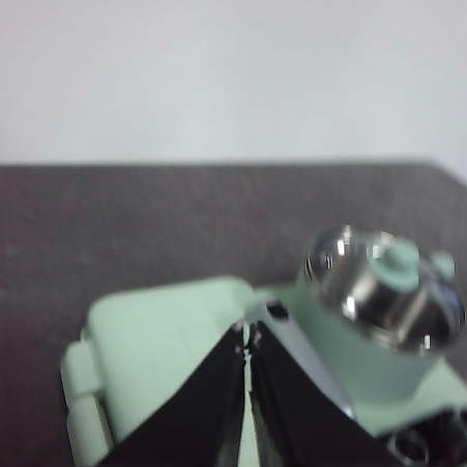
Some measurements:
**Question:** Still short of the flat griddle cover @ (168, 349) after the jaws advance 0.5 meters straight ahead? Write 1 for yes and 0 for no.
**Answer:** 0

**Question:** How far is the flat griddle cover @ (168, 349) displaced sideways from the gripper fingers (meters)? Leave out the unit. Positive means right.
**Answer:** -0.07

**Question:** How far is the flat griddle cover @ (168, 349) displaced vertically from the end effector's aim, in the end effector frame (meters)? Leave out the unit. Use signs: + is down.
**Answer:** 0.16

